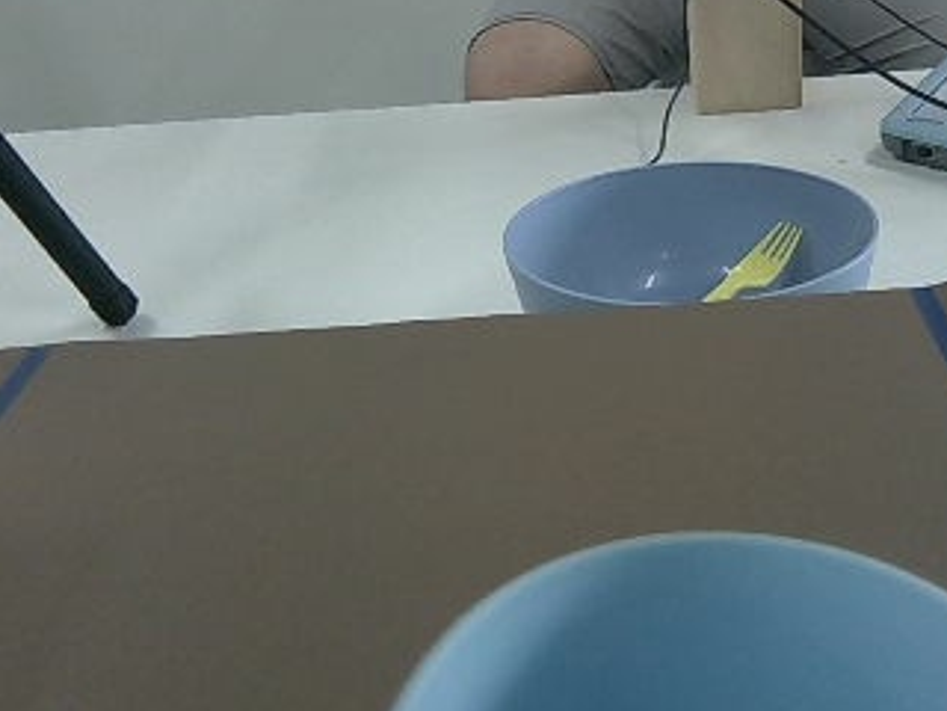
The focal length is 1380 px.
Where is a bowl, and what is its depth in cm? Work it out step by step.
Position in the image: (649, 235)
Opposite edges: (504, 245), (873, 221)
Apparent span = √((873 - 504)² + (245 - 221)²) = 370 px
Physical span ≈ 19.5 cm
Depth = focal length × physical span / apparent span = 1380 × 19.5 / 370 = 72.7 cm
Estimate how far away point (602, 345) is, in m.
0.589
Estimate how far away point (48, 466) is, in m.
0.526
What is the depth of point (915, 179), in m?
1.020
